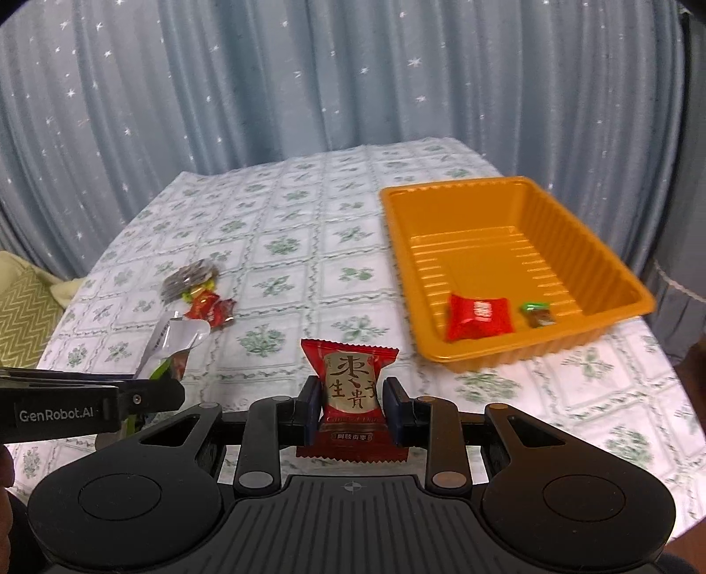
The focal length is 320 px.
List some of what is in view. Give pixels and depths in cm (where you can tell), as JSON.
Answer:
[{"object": "red date-candy packet", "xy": [351, 395], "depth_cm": 12.7}, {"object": "cushion", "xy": [27, 305]}, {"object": "small green-brown candy", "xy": [538, 312], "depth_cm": 27.8}, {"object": "orange tray", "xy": [586, 336]}]

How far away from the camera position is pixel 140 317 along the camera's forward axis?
1.269ft

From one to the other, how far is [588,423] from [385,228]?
34.8 cm

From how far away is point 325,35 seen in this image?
59.3 cm

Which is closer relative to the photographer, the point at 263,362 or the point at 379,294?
the point at 263,362

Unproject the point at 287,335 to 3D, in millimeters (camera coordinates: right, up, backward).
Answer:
(-63, -30, -326)

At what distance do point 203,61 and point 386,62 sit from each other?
47.9cm

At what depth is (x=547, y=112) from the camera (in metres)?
0.685

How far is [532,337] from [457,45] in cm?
84.2

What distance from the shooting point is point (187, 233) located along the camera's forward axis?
20.86 inches

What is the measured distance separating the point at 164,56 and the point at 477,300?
944 mm

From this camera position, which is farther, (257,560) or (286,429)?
(286,429)

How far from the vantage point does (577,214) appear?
101.7cm

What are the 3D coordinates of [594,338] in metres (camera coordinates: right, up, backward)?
(0.223, -0.030, -0.243)

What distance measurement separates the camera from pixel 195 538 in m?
0.039

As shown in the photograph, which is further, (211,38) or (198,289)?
(211,38)

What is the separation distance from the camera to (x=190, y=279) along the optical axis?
0.389 metres

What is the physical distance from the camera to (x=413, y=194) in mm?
395
